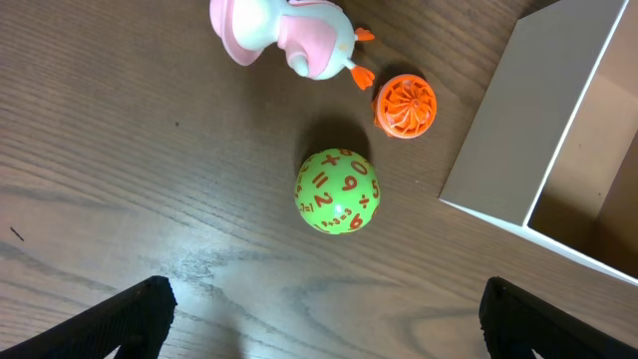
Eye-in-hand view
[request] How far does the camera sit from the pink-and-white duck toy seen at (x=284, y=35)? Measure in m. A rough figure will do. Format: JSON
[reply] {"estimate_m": 0.22}
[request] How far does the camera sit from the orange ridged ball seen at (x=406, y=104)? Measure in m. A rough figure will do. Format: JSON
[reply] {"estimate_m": 0.26}
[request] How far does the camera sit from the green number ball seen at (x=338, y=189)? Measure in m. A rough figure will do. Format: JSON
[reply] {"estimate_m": 0.22}
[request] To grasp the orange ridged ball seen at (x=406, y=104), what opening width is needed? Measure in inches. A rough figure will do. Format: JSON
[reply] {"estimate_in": 2}
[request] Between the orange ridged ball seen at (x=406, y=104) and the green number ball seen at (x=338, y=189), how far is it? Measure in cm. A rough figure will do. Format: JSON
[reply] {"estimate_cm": 10}
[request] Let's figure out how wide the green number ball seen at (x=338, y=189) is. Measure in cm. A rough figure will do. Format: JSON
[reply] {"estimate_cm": 6}
